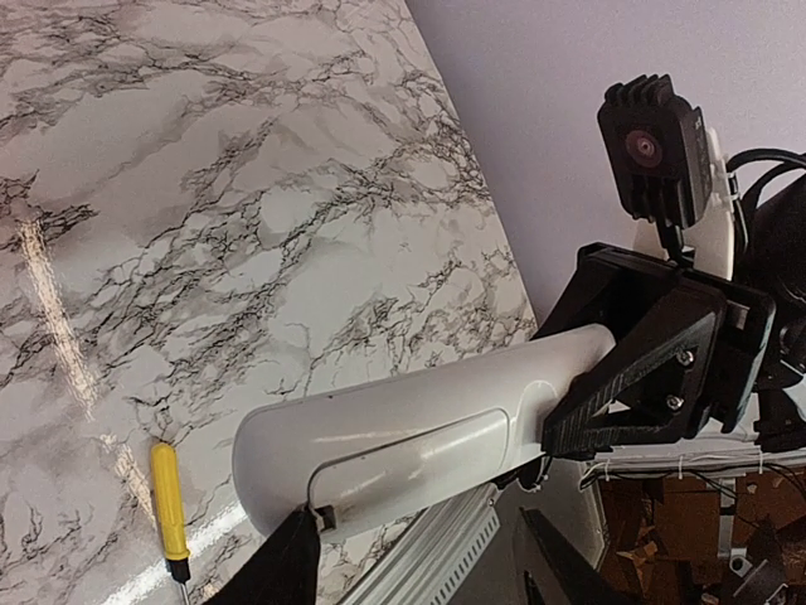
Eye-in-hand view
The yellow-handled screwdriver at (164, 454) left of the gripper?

Yes.

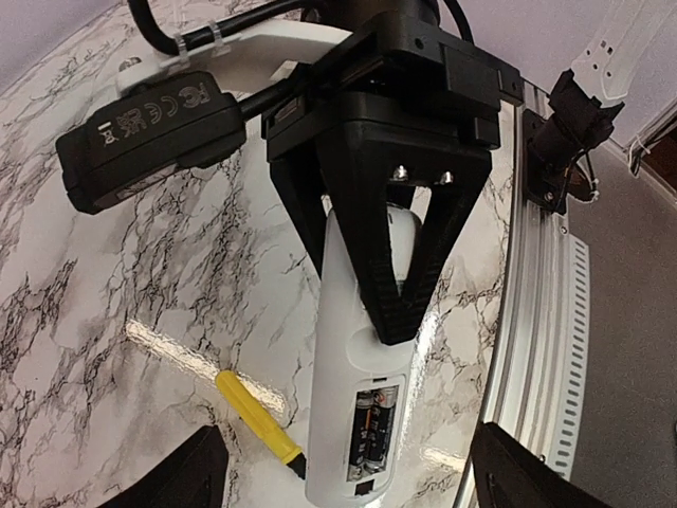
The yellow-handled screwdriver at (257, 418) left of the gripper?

Yes.

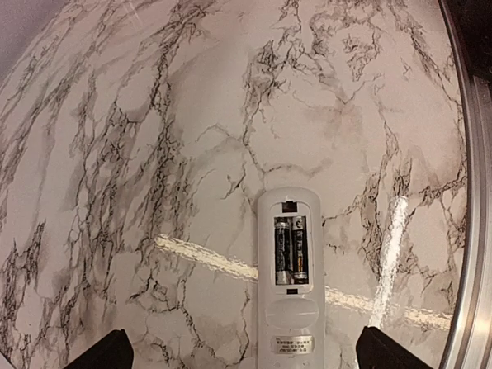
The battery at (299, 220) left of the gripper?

No.

